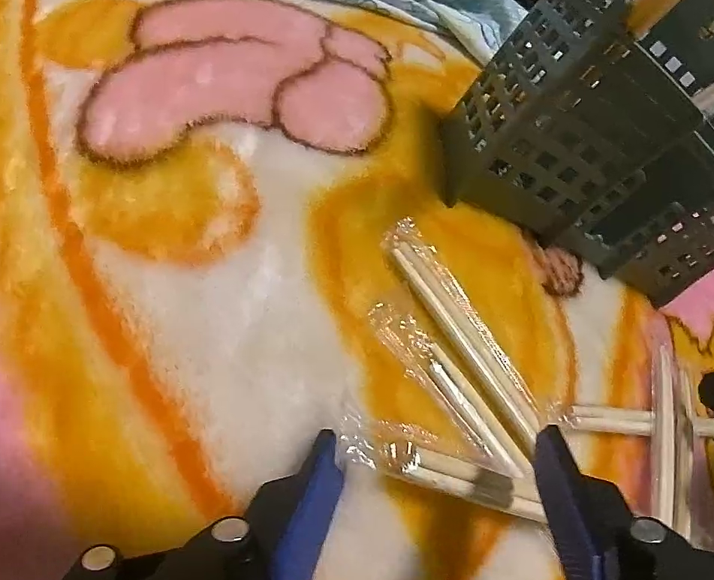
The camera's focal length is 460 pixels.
Find the real distance, not the image one, between the point at (93, 273) and the dark green slotted utensil caddy at (591, 157). [cm] -> 18.9 centimeters
Find the real distance, not the image one, between the point at (610, 176) and the pink cartoon blanket at (58, 277). [cm] -> 21.2 centimeters
Find the real distance, not the image one, between the point at (259, 522) and the point at (282, 575). [cm] -> 1.4 centimeters
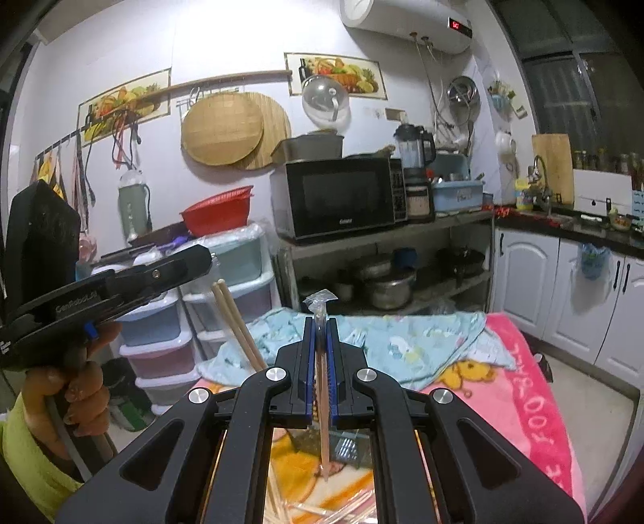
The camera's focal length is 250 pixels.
Find the real distance, not the image one, between the point at (122, 294) and the point at (310, 470). [cm] -> 36.9 centimeters
Find the real distance, not the image one, between the point at (366, 142) and the microwave at (338, 198). [cm] -> 59.9 centimeters
Find the real distance, not the image one, between the point at (502, 221) and the point at (129, 377). [cm] -> 213.1 centimeters
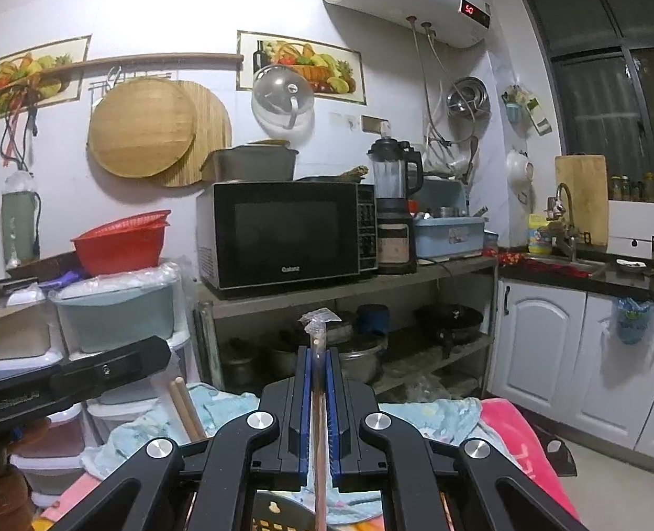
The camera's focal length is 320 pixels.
Find the real distance, not the image one, between the point at (239, 202) and the point at (571, 178). [cm] -> 162.8 centimeters
Find the real distance, not the image one, between the point at (265, 175) and the point at (479, 294). [cm] -> 110.0 centimeters
Find the real distance, not the image one, between the point at (206, 93) and the point at (488, 309). [cm] -> 145.5 centimeters
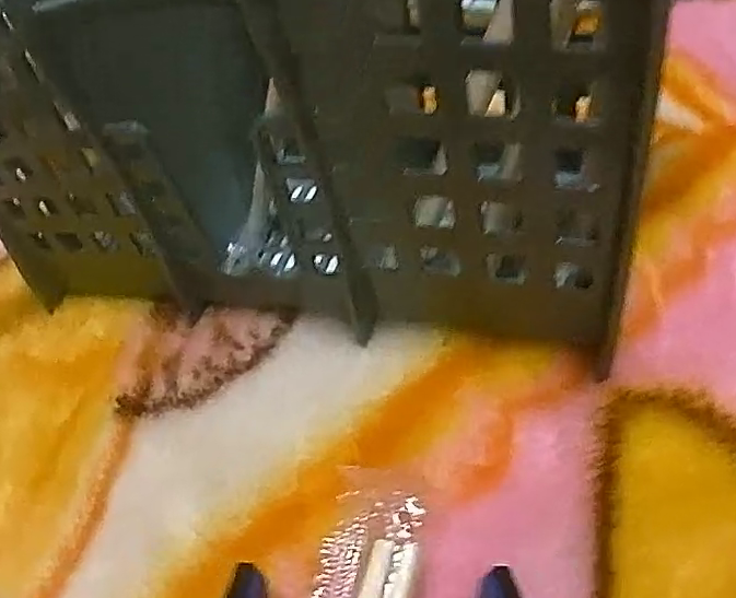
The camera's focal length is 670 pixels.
Find the real distance, not the image one, between the point at (124, 15) and the dark green slotted utensil caddy at (380, 141). [cm] -> 5.4 centimeters
Find the real distance, not the image one, between the point at (129, 133) and the point at (200, 585). [cm] -> 9.7 centimeters
Find the real distance, not the image one, between the point at (378, 297) and the point at (283, 238). [cm] -> 2.9 centimeters
